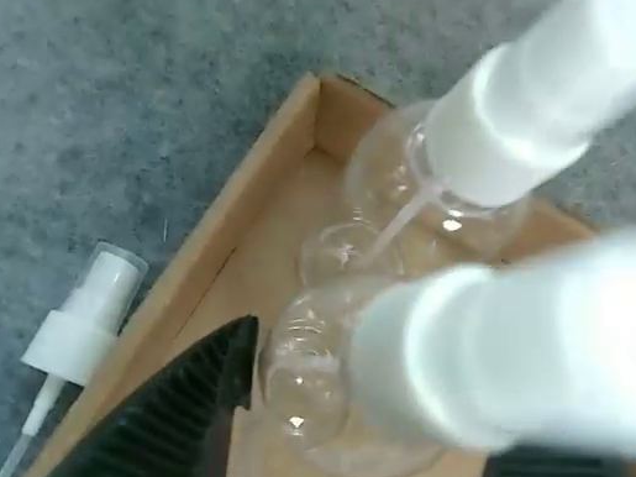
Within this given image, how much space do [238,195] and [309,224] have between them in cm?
4.6

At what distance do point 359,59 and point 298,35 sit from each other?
26 mm

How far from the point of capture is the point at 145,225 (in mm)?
189

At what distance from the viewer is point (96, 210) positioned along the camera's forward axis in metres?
0.188

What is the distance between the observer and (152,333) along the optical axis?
0.146 m

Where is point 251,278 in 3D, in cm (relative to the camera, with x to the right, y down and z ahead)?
(-2.3, 1.4, 18.9)

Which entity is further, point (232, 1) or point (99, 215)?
point (232, 1)

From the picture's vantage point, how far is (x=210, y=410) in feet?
0.310

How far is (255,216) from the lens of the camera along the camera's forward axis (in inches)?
7.34

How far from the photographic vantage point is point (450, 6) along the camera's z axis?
9.25 inches

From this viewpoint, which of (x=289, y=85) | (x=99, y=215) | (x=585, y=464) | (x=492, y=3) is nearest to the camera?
(x=585, y=464)

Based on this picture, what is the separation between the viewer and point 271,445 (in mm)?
176

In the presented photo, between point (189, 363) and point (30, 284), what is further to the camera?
point (30, 284)

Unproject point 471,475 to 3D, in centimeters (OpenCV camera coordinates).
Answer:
(5.0, 7.7, 18.4)

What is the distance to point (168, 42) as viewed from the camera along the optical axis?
0.209m

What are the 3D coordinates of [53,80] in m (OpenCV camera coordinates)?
(-0.094, -0.056, 0.198)

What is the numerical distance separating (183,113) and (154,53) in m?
0.026

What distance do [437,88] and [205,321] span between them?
0.422 ft

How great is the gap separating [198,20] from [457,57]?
10.5cm

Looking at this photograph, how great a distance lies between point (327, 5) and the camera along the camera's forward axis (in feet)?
0.739

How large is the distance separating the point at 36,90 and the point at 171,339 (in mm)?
102

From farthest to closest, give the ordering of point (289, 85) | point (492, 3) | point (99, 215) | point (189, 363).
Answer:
point (492, 3)
point (289, 85)
point (99, 215)
point (189, 363)

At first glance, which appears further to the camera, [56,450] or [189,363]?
[56,450]
